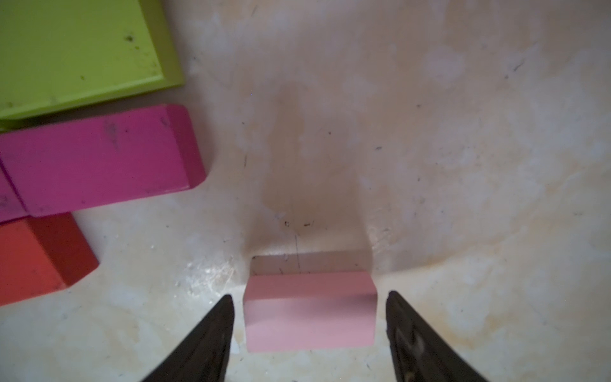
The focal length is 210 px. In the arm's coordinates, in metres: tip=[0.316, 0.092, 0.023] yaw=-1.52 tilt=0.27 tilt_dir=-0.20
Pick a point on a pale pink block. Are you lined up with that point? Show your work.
Pale pink block: pixel (315, 311)
Where the gripper would land: (308, 310)
Error right in the image ~ 0.003 m
Error up in the image ~ 0.000 m
Image right, in the arm's axes = (cos(yaw), sin(yaw)) = (cos(-1.52), sin(-1.52)) = (0.051, -0.999)
Image up, in the arm's axes = (-sin(yaw), cos(yaw)) = (0.999, 0.051)
Move = error right * image right + error up * image up = 0.003 * (0.051, -0.999) + 0.000 * (0.999, 0.051) = (0.000, -0.003) m
Goal = tip + move = (0.316, 0.092) + (0.000, -0.003) = (0.316, 0.089) m
Distance to move = sqrt(0.000**2 + (-0.003)**2) = 0.003 m
Lined up (within 0.02 m)? 0.003 < 0.02, so yes
